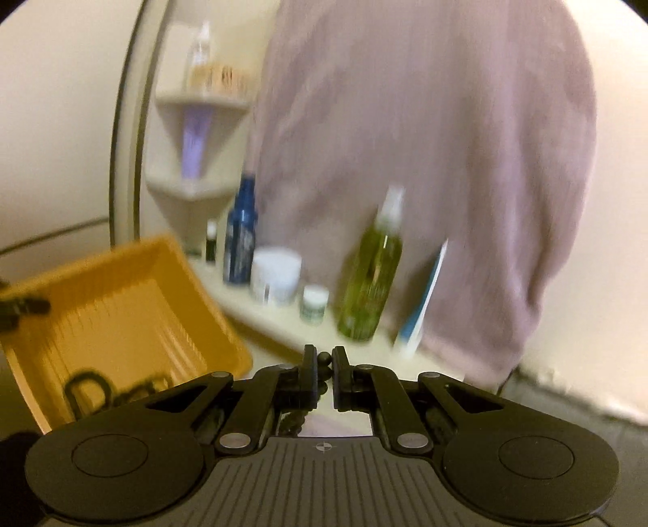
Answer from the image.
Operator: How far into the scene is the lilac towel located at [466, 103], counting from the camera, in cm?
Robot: around 25.4 centimeters
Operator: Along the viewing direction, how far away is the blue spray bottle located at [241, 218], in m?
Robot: around 0.369 meters
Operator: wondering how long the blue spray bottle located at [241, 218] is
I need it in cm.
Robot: around 14.5 centimeters
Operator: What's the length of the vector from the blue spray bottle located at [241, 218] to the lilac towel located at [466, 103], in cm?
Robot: around 29.6 centimeters
